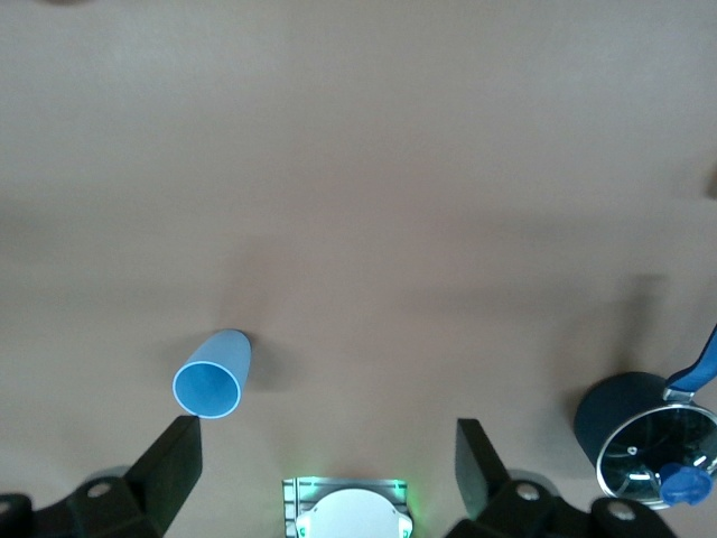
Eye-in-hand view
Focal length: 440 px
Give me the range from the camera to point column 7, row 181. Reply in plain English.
About 52.1 centimetres.
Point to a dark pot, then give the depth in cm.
column 646, row 439, 55.4 centimetres
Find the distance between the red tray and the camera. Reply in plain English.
I don't see a red tray.
